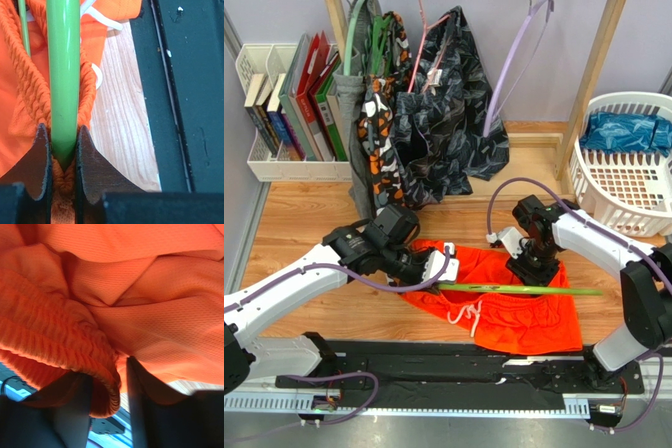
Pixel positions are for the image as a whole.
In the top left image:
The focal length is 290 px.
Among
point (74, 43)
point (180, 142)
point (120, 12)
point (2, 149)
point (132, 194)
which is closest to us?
point (132, 194)

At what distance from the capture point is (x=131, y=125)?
0.962 feet

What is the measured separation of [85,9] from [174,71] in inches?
4.23

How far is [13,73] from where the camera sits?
257 mm

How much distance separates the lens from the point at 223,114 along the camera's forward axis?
29.8 centimetres

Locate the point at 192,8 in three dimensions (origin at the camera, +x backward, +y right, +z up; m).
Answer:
(-0.288, 0.077, 0.102)

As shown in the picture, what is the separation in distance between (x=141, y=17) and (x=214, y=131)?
134mm

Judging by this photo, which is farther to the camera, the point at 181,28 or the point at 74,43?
the point at 181,28

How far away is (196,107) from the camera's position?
296mm

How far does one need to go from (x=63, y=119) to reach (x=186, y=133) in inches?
8.39

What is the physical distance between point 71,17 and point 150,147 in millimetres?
223

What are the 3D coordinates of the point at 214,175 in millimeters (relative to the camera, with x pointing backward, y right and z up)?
(-303, 99, -62)

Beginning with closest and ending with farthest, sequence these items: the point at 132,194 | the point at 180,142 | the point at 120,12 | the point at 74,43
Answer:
1. the point at 132,194
2. the point at 74,43
3. the point at 120,12
4. the point at 180,142

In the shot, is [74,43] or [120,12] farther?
[120,12]

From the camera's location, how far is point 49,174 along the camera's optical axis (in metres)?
0.084

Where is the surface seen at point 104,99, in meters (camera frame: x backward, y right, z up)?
(-0.288, -0.008, 0.013)

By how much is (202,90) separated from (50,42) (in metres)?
0.228

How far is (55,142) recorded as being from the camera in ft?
0.365

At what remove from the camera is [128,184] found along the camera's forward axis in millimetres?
81

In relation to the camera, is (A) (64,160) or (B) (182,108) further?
(B) (182,108)

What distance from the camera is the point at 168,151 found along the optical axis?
0.301 m

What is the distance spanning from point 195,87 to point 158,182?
10.2 centimetres

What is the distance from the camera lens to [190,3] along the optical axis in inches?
11.32
